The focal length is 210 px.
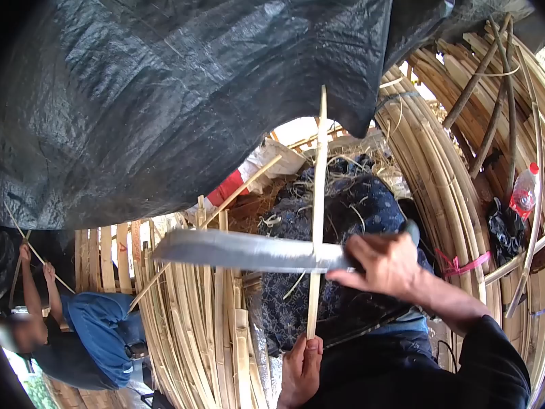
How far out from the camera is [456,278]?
1.113ft

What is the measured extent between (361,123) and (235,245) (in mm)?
582

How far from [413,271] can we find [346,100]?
1.734ft

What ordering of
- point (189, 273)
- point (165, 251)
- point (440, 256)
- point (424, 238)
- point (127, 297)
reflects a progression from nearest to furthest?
point (165, 251) < point (440, 256) < point (424, 238) < point (189, 273) < point (127, 297)

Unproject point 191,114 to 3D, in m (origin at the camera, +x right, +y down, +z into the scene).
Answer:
(-0.212, -0.232, 0.477)

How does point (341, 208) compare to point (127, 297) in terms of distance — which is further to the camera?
point (127, 297)

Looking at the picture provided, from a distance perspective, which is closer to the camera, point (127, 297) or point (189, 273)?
point (189, 273)

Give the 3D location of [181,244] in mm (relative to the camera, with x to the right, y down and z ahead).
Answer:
(-108, 46, 228)

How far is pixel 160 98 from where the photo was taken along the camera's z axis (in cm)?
40.5

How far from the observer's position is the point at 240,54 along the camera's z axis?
391mm

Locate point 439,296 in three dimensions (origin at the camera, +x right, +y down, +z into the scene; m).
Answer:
(0.261, 0.144, 0.226)

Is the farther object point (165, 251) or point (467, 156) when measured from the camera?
point (467, 156)

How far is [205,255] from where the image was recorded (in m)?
0.23

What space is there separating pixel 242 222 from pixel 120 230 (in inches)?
27.83

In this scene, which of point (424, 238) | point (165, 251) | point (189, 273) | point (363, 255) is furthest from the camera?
point (189, 273)

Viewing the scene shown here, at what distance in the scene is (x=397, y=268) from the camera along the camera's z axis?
23.3 centimetres

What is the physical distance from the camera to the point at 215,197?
0.98 m

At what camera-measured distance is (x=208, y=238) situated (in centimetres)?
23.6

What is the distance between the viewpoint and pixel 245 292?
0.61 meters

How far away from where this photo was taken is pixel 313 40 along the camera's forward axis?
42.9 cm

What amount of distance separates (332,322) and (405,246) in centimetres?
26.1

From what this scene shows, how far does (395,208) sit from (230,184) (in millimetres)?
645

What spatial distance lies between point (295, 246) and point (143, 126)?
18.68 inches
